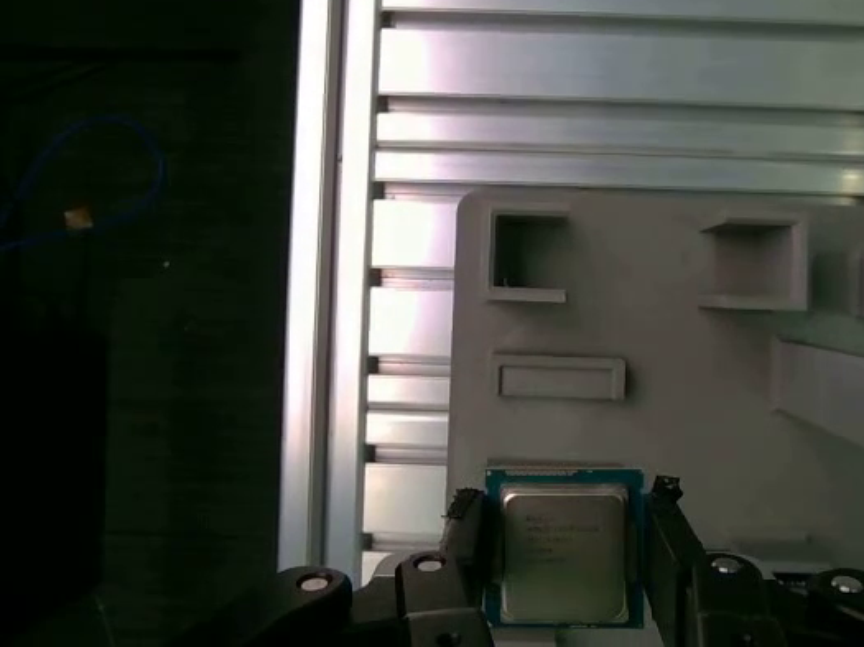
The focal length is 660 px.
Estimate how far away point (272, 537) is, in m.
1.136
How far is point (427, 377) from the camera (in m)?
0.297
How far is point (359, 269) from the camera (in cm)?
29.8
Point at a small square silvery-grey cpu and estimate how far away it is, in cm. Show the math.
Pixel: (565, 530)
Endpoints: (504, 553), (626, 553)
Size in pixels = 626 - 504 = 122 px
Real size ≈ 2.7 cm
Depth = focal length * real size / size in pixels = 660 * 2.7 / 122 = 14.6 cm
